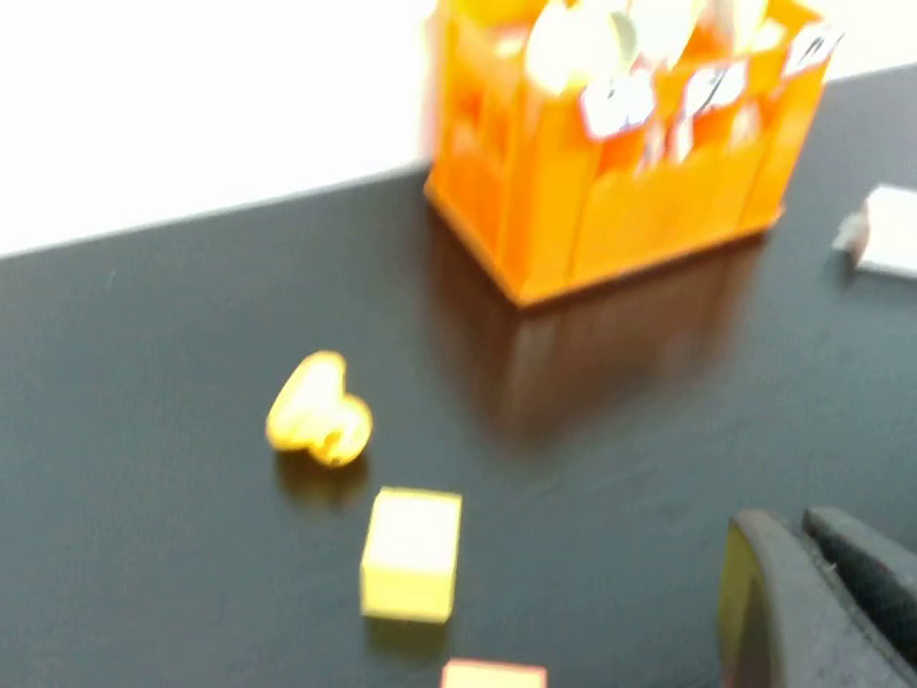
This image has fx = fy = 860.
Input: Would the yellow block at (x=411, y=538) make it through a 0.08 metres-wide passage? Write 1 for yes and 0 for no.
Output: 1
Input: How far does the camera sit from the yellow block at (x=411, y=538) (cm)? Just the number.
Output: 36.8
